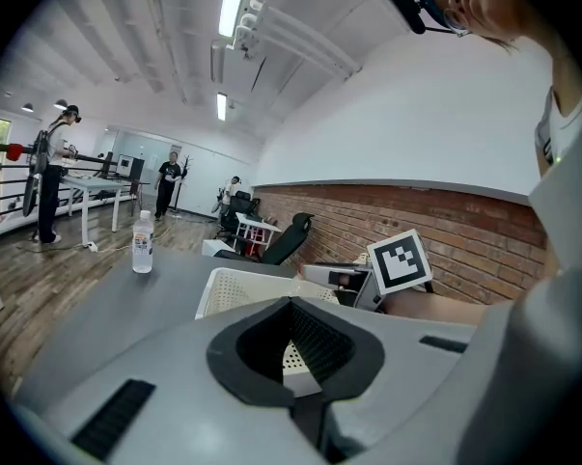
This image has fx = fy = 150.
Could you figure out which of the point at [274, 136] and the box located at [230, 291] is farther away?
the point at [274, 136]
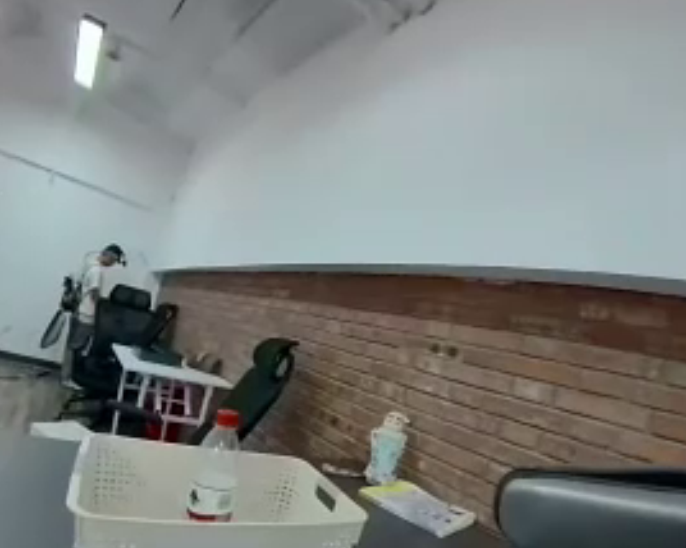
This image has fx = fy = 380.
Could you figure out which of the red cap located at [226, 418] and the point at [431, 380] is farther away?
the point at [431, 380]
